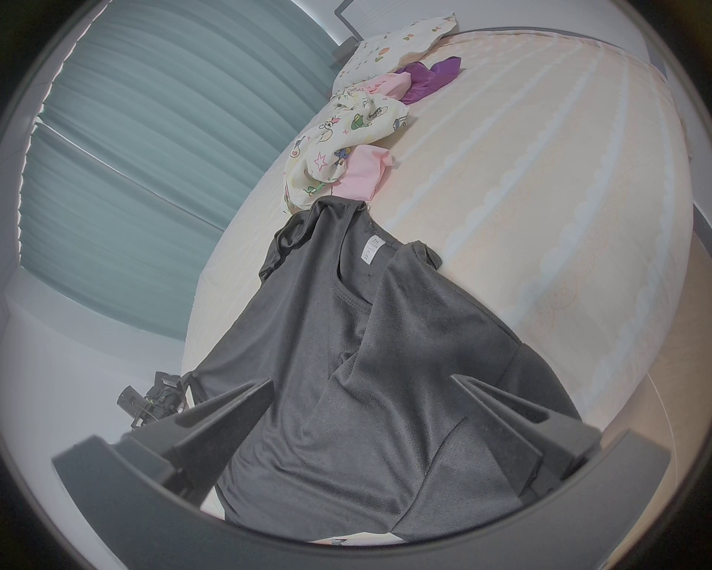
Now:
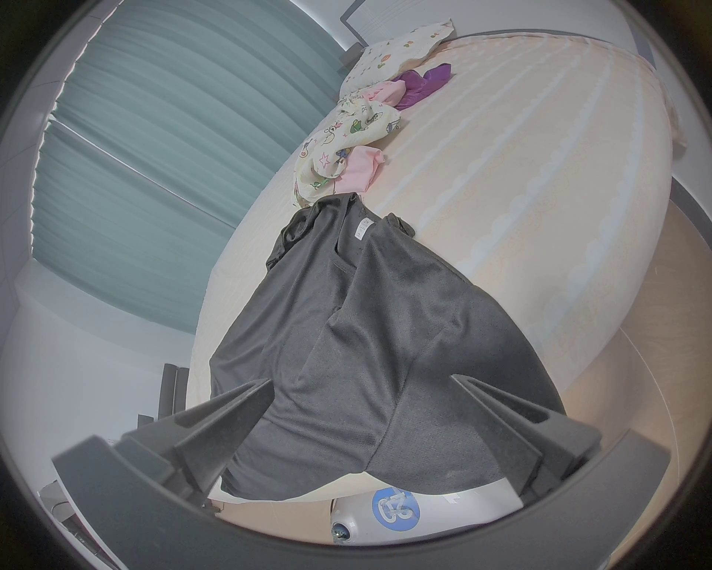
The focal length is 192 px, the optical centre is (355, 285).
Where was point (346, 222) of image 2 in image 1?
[350, 237]
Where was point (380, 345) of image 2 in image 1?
[405, 411]
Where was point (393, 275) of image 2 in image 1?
[419, 321]
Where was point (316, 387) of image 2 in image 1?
[325, 445]
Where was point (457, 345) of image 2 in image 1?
hidden
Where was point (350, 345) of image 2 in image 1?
[367, 407]
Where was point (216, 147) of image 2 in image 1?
[203, 146]
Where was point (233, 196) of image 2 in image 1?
[222, 198]
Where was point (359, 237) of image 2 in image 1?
[367, 261]
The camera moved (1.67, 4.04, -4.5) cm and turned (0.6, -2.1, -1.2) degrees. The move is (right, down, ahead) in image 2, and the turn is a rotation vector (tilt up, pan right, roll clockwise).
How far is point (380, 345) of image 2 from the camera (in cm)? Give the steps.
Same point in image 1: (405, 411)
Lens distortion: too large to triangulate
Estimated depth: about 16.4 cm
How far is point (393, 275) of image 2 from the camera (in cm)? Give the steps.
Same point in image 1: (419, 321)
Lens distortion: small
Corrected for the turn = (419, 321) rotated by (-0.6, 2.1, 1.2) degrees = (426, 325)
Disparity in y = 325 - 275 = 50 px
Pixels from centre = 325 - 285 = 40 px
Depth = (focal length * move down - pixels from centre * move ahead) / disparity = (192 * 4.04 - 40 * (-4.5)) / 50 = (775.68 - (-180)) / 50 = 955.68 / 50 = 19.1 cm
